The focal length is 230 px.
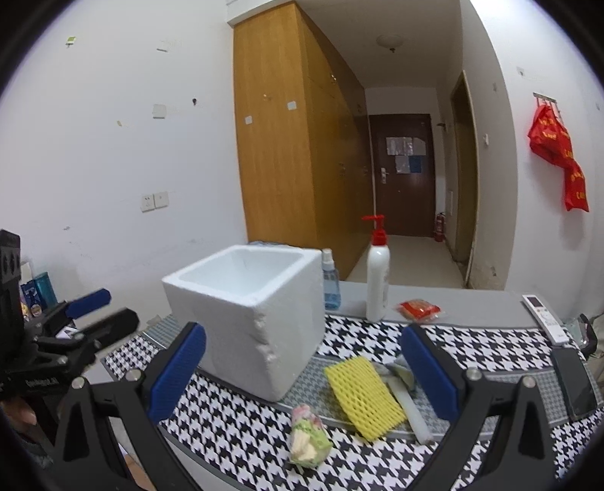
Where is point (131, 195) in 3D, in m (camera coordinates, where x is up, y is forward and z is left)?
(0.266, 0.933, 0.866)

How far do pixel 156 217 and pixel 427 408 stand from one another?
1347mm

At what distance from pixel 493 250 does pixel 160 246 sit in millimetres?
2126

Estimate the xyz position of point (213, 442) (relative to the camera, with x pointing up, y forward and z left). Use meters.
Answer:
(-0.237, 0.192, 0.109)

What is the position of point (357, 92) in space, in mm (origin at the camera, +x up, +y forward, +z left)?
(2172, 2721, -771)

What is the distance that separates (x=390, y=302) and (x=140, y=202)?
121.1cm

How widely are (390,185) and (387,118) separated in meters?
1.14

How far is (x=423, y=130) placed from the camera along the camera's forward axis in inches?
119.41

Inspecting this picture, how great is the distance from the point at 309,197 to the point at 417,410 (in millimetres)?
1410

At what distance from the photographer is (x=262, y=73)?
135.6 cm

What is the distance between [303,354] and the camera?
0.31 m

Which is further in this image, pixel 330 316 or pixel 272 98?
pixel 272 98

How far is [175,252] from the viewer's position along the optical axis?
1.22 m

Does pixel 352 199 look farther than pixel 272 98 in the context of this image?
Yes

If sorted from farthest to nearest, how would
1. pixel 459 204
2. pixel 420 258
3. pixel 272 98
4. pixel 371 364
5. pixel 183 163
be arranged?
pixel 420 258
pixel 459 204
pixel 272 98
pixel 183 163
pixel 371 364

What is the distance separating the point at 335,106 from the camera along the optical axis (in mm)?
1870

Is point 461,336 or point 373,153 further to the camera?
point 373,153

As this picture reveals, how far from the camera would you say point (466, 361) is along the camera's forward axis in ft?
0.87

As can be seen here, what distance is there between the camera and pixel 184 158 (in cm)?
121.4

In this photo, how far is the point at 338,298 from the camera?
48.8 cm

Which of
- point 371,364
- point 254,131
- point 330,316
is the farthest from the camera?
point 254,131

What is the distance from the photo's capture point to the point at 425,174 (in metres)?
3.25

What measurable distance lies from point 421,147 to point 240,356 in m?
3.90
